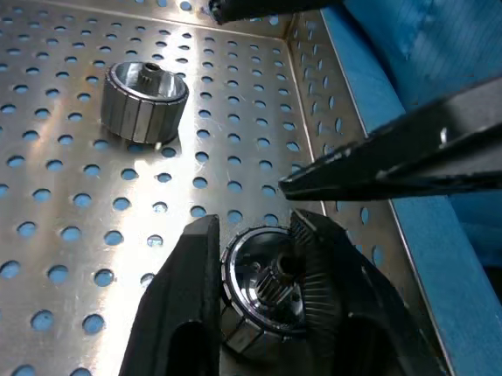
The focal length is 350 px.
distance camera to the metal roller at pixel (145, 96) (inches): 5.9
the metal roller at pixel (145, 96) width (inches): 1.4
